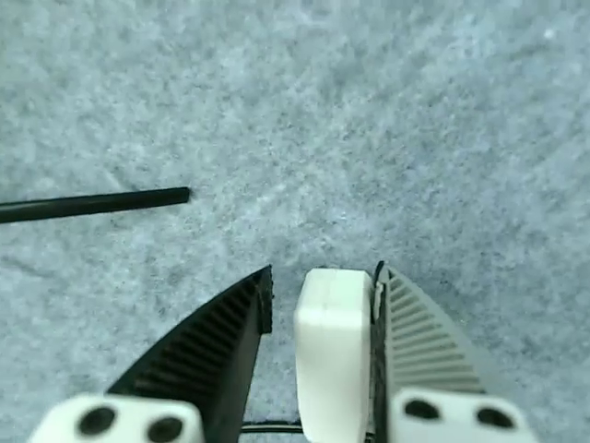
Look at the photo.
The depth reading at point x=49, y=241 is 133 mm.
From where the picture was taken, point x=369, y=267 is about 134 mm away.
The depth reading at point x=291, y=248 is 132 mm.
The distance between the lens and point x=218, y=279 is 138 mm.
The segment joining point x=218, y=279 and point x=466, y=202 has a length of 81 mm.
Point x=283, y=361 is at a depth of 153 mm.
